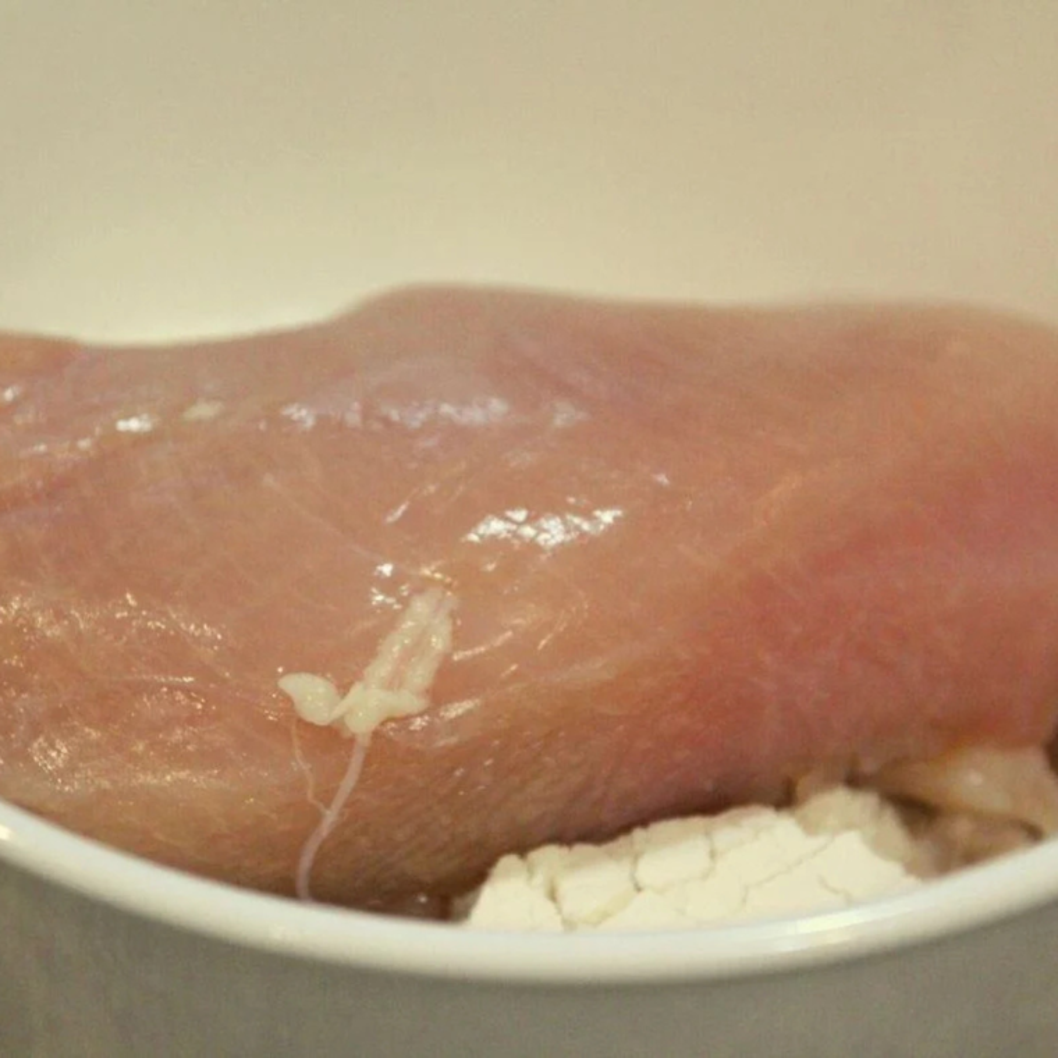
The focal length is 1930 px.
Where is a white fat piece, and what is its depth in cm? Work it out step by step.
Pixel: (383, 673)
Edge pixels: (309, 723), (454, 609)
Span in the image = √((454 − 309)² + (723 − 609)²) = 184 px
Physical span ≈ 2.3 cm
Depth = focal length × physical span ÷ span in the image = 1930 × 2.3 ÷ 184 = 24.1 cm
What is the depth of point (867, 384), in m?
0.269
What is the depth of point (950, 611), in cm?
25.4
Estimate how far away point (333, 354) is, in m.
0.278
